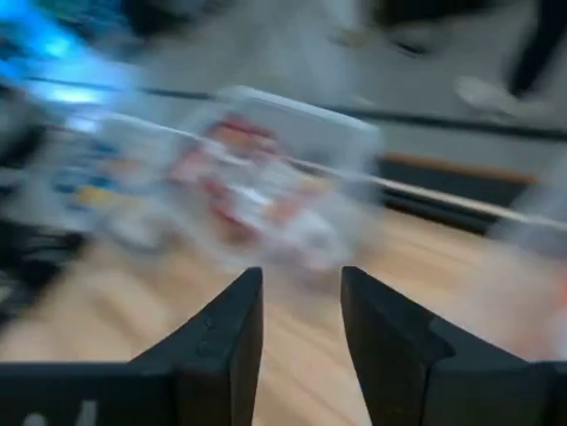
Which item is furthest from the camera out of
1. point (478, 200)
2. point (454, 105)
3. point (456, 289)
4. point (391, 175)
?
point (454, 105)

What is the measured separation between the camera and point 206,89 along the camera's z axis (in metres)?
2.770

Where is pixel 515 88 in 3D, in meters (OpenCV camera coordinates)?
(0.994, -0.534, 1.669)

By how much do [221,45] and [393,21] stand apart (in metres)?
1.490

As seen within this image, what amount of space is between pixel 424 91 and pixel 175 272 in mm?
1728

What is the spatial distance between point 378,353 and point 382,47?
8.239 feet

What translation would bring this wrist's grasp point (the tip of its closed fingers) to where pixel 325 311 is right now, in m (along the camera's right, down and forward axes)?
(0.038, 0.088, 0.310)

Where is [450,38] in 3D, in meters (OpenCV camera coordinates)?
(0.899, -0.938, 2.092)

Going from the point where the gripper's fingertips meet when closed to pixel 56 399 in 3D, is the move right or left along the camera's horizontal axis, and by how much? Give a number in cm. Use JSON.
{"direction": "left", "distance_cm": 2.8}

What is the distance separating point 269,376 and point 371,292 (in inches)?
13.57

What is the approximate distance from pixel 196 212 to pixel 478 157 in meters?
1.447

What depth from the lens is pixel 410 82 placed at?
1.995 meters

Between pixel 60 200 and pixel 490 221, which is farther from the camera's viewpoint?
pixel 60 200

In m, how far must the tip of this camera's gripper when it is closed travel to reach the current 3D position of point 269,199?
0.349

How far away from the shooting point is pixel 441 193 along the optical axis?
1.482 feet

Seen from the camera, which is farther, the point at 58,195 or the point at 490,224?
the point at 58,195

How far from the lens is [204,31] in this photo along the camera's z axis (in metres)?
3.611

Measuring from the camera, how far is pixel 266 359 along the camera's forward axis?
410 millimetres

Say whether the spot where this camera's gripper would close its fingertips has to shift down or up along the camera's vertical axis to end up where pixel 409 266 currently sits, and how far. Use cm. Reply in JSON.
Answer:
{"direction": "down", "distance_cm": 3.8}

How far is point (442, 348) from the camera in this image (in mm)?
63

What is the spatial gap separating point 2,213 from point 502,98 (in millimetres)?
1841

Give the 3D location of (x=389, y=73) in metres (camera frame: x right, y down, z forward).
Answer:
(0.575, -0.757, 2.117)

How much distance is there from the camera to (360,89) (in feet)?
7.014

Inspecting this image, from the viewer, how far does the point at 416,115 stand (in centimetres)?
182.6

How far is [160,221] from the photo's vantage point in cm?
56.2

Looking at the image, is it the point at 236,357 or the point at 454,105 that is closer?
the point at 236,357

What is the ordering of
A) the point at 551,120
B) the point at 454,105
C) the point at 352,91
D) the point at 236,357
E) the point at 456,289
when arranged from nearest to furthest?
the point at 236,357, the point at 456,289, the point at 551,120, the point at 454,105, the point at 352,91
